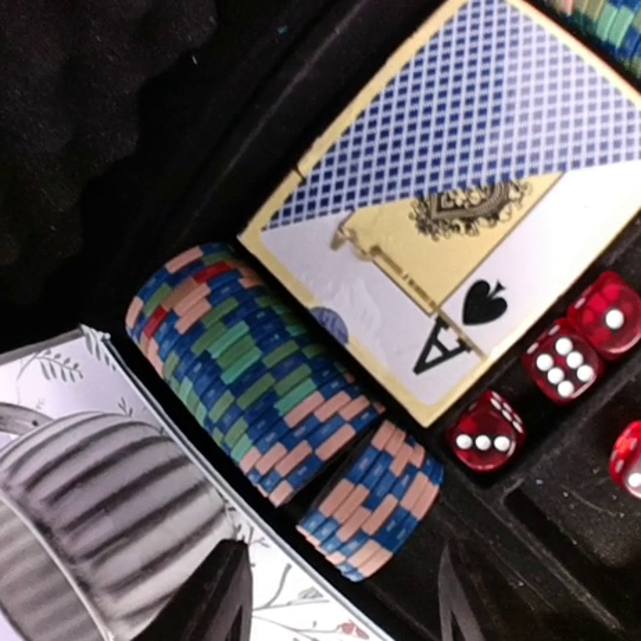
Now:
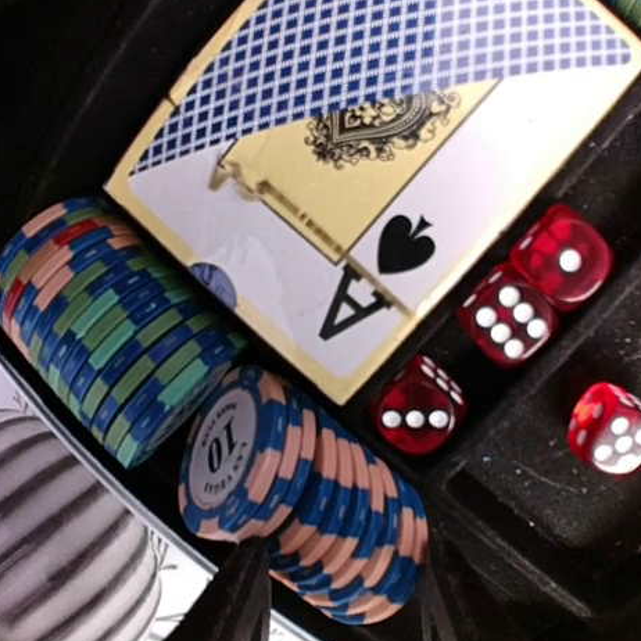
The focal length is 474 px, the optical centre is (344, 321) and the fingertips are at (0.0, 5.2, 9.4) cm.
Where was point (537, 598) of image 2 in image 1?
[574, 610]
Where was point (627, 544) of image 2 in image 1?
out of view
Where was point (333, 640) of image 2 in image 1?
[394, 630]
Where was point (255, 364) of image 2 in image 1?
[356, 387]
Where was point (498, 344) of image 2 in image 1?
[553, 385]
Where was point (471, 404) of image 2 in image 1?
[529, 433]
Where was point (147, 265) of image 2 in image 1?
[271, 303]
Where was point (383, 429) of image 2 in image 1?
[456, 449]
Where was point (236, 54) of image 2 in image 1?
[354, 139]
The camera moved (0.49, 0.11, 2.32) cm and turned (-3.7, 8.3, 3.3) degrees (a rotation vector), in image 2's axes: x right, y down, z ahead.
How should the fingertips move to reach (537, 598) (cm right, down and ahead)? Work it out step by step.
In image 1: (574, 610)
Lens distortion: too large to triangulate
Depth by eye ≈ 10.6 cm
Right of the camera ≈ 5.2 cm
Down from the camera ≈ 7.5 cm
From the fingertips = (right, down, depth) - fingertips = (5.2, 7.5, 10.6) - (0.0, 5.2, 9.4) = (5.2, 2.3, 1.2) cm
Would closing now pinch that exact spot? no
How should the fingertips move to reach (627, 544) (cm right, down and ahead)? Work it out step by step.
In image 1: out of view, so can't triangulate
Depth by eye ≈ 10.8 cm
Right of the camera ≈ 8.1 cm
Down from the camera ≈ 6.3 cm
From the fingertips = (right, down, depth) - fingertips = (8.1, 6.3, 10.8) - (0.0, 5.2, 9.4) = (8.1, 1.1, 1.4) cm
Would closing now pinch that exact spot? no
